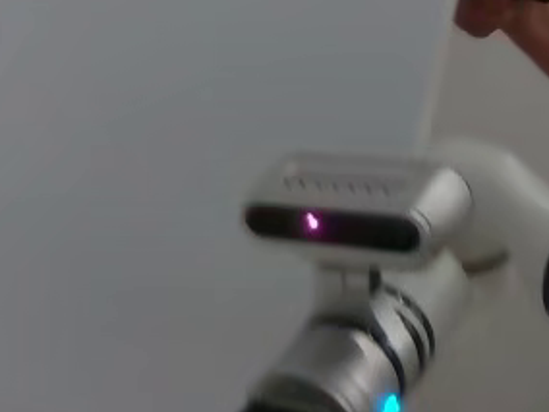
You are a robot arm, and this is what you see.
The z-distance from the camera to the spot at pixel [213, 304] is 831 mm.
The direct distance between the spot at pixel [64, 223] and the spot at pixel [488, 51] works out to 1095 mm.
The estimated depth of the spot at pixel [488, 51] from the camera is 1799 mm.
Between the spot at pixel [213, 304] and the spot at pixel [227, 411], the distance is 76 mm.
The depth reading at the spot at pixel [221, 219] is 832 mm.
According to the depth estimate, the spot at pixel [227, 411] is 826 mm from the camera.
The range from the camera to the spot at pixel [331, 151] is 829 mm.
